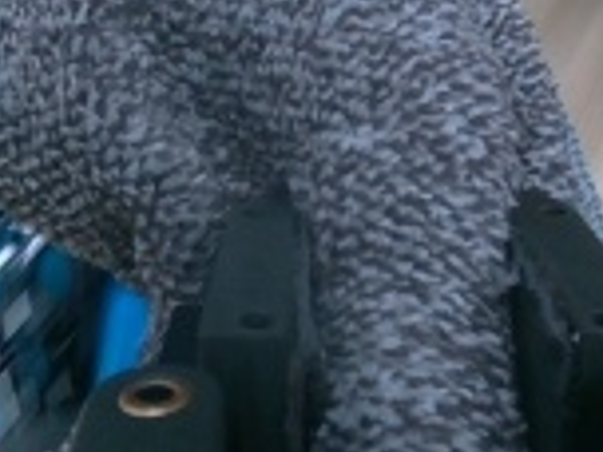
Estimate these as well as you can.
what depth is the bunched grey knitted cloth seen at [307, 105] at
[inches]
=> Around 3.2in.
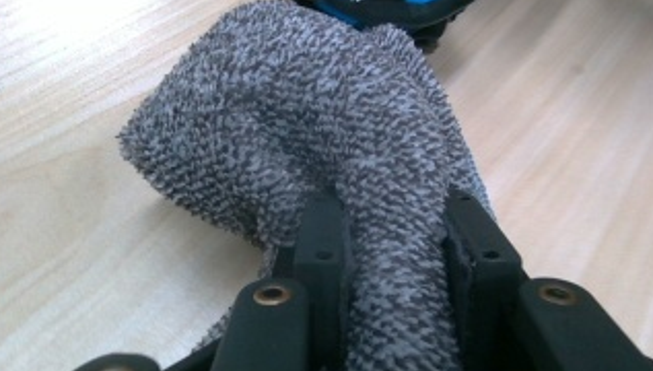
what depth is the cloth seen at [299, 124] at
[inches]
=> Around 3.3in.
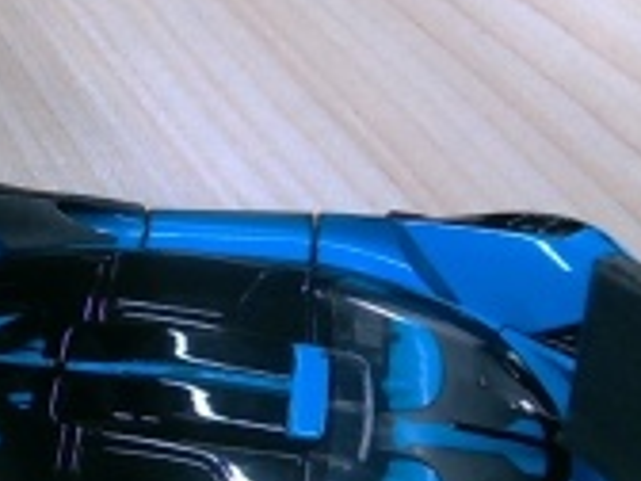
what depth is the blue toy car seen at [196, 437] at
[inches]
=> Around 3.6in.
